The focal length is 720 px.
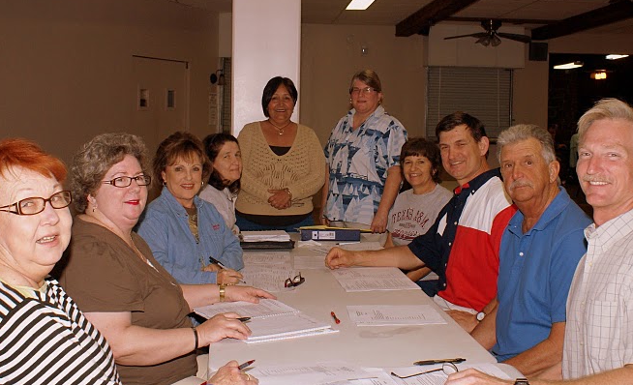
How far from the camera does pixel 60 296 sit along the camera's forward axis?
5.53ft

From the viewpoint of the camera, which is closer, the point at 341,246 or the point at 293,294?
the point at 293,294

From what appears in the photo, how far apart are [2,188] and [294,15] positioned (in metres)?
4.42

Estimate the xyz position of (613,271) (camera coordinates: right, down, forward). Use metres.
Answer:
(0.75, 0.20, 1.81)

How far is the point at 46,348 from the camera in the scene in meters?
1.40

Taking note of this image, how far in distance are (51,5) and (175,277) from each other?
6.55 metres

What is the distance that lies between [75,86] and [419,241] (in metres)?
6.46

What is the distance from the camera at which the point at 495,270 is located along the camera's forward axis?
3039mm

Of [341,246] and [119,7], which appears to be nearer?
[341,246]

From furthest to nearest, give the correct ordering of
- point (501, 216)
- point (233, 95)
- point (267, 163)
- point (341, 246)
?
point (233, 95) → point (267, 163) → point (341, 246) → point (501, 216)

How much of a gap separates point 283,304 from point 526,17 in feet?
31.9

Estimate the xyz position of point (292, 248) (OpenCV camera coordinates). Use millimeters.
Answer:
(-128, 301, 3877)

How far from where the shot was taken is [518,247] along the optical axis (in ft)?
8.38

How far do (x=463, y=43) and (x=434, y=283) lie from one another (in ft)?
29.2

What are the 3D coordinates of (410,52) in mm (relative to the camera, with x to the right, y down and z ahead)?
(1612, -2387, 12272)

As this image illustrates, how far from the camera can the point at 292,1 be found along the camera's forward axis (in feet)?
18.7

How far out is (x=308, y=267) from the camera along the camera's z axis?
3360 millimetres

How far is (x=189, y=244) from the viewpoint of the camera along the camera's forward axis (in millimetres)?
3111

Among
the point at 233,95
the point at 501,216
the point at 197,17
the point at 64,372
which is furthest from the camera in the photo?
the point at 197,17

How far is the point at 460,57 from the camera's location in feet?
39.6

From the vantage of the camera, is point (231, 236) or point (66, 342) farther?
point (231, 236)

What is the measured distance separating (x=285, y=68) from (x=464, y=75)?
23.7 ft

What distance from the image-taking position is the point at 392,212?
14.5 ft
